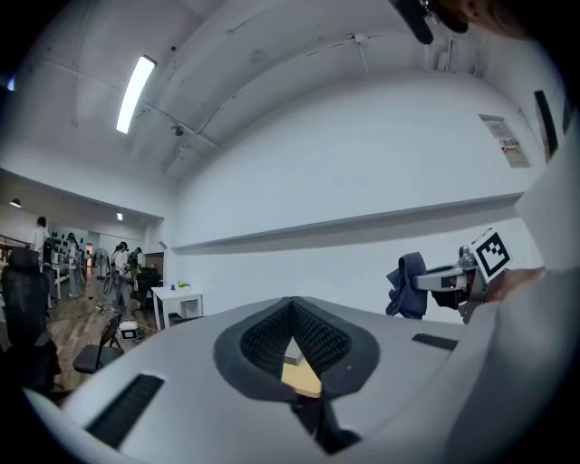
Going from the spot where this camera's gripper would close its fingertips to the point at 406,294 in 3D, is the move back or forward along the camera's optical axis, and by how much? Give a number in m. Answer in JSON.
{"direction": "forward", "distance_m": 0.095}

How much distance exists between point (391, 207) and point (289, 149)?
910 millimetres

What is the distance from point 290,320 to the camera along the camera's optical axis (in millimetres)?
98

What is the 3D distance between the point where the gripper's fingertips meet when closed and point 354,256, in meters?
0.86

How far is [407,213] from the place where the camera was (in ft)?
2.32

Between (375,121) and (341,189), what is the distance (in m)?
0.63

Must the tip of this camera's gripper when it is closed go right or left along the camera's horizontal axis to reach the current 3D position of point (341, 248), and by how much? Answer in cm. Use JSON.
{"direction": "right", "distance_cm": 34.3}

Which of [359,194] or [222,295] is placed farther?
[222,295]

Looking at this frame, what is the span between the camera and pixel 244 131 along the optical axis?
4.958ft

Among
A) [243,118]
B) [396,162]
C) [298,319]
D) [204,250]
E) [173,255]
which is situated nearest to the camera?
[298,319]

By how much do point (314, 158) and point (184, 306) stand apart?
2899mm

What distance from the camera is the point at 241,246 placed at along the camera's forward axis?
1.37 meters

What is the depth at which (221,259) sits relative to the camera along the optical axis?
1.50 m

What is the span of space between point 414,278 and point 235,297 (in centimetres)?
152.3

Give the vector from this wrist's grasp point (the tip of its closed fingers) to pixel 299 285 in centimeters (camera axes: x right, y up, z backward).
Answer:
(6.4, -36.5, -90.2)

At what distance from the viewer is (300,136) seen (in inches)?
41.39

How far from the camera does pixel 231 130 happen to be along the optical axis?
1567 mm

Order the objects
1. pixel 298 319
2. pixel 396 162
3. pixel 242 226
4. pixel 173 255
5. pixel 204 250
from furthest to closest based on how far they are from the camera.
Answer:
pixel 173 255, pixel 204 250, pixel 242 226, pixel 396 162, pixel 298 319

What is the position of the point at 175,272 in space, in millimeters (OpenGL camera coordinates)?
(-2311, -819, -2225)

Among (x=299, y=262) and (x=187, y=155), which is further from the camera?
(x=187, y=155)

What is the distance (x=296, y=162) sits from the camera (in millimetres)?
1020

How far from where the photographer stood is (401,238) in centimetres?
72.6

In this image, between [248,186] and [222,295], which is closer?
[248,186]

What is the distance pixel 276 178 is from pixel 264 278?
87.3cm

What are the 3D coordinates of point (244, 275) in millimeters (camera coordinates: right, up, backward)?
(-460, -444, -1298)

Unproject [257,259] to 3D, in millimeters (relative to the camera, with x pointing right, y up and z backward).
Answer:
(-301, -260, -1242)

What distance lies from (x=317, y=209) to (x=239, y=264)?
3.183ft
